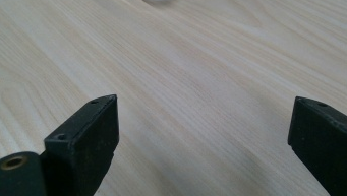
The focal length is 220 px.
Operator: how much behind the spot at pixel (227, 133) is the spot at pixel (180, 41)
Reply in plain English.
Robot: It's 3.6 cm farther away.
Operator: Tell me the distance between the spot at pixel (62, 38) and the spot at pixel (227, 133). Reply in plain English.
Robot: 14.3 cm
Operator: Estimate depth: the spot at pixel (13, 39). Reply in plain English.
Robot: About 17.5 cm.
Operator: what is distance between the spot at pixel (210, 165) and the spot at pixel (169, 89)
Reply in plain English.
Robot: My estimate is 5.4 cm.
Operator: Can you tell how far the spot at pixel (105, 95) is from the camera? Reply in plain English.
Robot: 14.7 cm or so.
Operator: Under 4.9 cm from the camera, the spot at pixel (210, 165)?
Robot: nope
